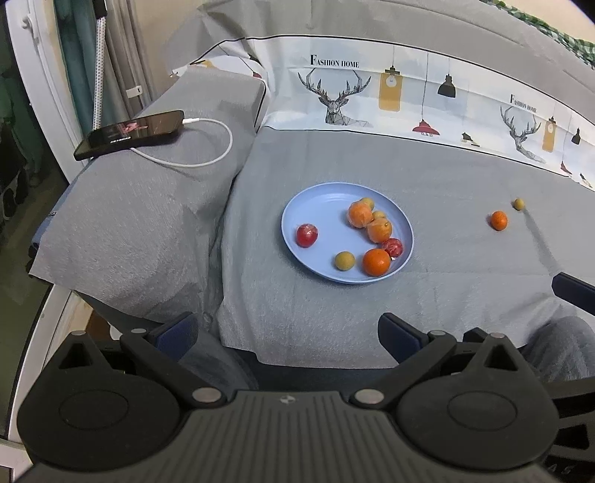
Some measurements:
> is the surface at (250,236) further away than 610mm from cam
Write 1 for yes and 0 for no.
0
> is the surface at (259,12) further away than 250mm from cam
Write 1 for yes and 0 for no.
1
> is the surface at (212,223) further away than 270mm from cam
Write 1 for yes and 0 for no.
1
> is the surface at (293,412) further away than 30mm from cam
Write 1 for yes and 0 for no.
1
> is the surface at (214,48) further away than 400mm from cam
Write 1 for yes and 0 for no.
1
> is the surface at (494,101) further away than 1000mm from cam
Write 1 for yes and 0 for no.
0
